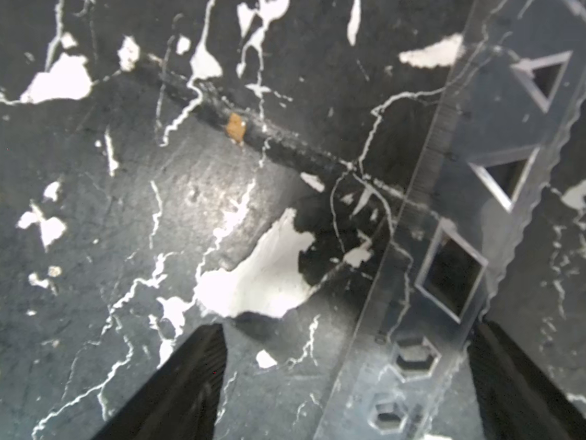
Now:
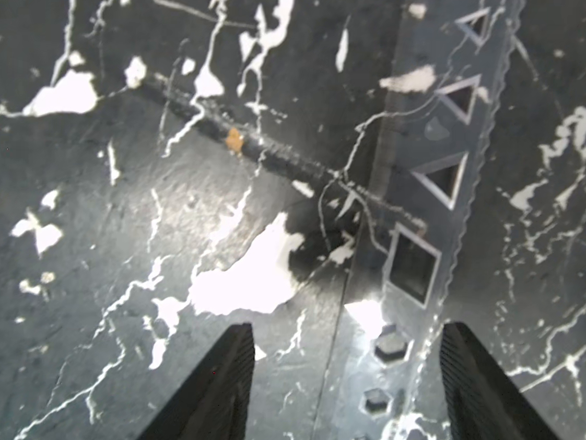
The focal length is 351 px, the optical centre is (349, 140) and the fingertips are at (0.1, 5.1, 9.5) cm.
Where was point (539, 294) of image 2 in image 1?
out of view
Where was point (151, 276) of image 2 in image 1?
[154, 274]
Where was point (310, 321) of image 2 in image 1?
[324, 329]
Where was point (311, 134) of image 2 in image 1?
[320, 119]
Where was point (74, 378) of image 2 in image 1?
[85, 373]
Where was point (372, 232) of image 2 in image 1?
[392, 232]
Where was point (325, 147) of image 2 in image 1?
[336, 134]
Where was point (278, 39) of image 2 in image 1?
[280, 9]
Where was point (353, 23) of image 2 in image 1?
out of view
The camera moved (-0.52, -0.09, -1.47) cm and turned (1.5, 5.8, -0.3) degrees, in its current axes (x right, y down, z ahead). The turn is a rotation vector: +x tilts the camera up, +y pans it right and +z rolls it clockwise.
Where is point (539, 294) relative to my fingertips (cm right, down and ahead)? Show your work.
Same point in image 1: out of view, so can't triangulate
Estimated depth ~ 11.3 cm
Right of the camera ~ 6.2 cm
Down from the camera ~ 4.6 cm
Offset = (right, down, depth) - fingertips = (6.2, 4.6, 11.3) - (0.1, 5.1, 9.5) = (6.1, -0.5, 1.8) cm
Is that point where the fingertips would close? no
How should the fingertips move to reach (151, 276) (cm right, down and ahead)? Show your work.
Same point in image 1: (154, 274)
Lens distortion: small
With the camera's turn undone = (154, 274) rotated by (-1.5, -5.8, 0.3) degrees = (101, 293)
Parallax in x = 101 - 151 = -50 px
Pixels from centre = 101 - 349 = -248 px
Depth = (focal length * move right - pixels from centre * move ahead) / parallax = (351 * (-0.52) - (-248) * (-1.47)) / (-50) = (-182.52 - 364.56) / (-50) = -547.08 / (-50) = 10.9 cm
Right of the camera ~ -6.1 cm
Down from the camera ~ 4.0 cm
Offset = (right, down, depth) - fingertips = (-6.1, 4.0, 10.9) - (0.1, 5.1, 9.5) = (-6.2, -1.1, 1.4) cm
Is that point where the fingertips would close? no
